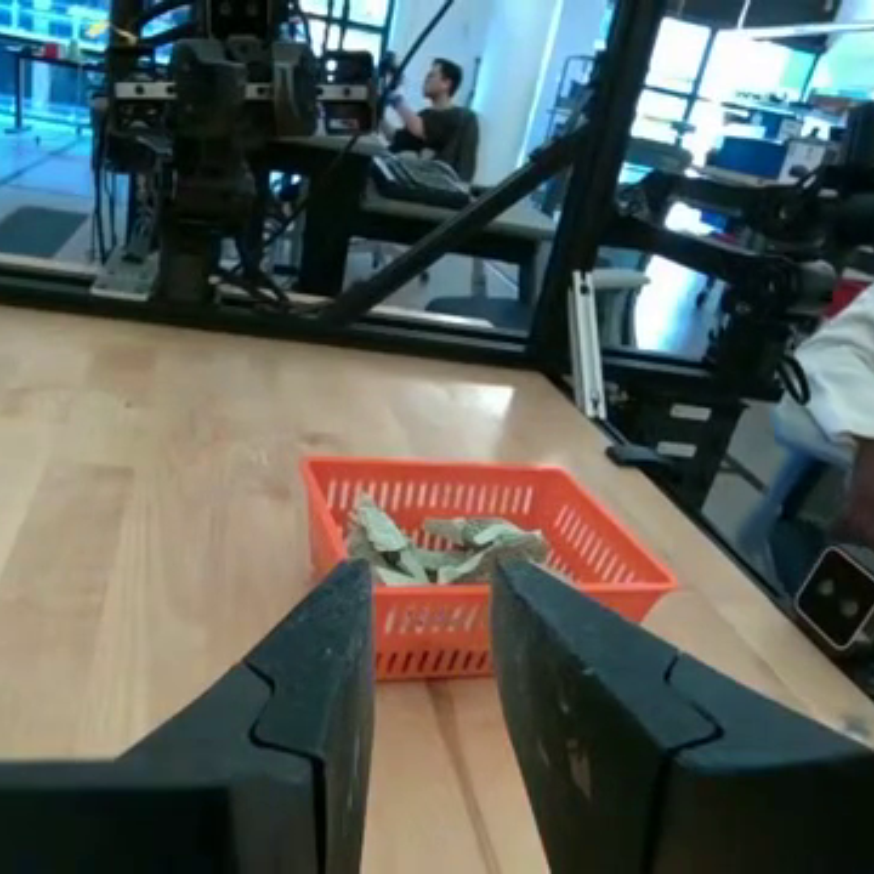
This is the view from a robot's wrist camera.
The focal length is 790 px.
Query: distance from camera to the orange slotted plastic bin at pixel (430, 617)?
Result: 316 mm
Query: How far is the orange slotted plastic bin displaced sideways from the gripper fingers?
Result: 20 mm to the right
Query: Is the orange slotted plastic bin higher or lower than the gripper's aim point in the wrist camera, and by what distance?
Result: 118 mm down
